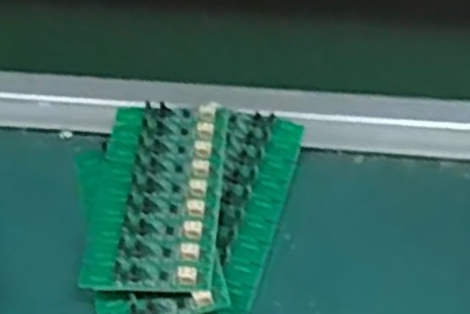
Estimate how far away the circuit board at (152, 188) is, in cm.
40.9
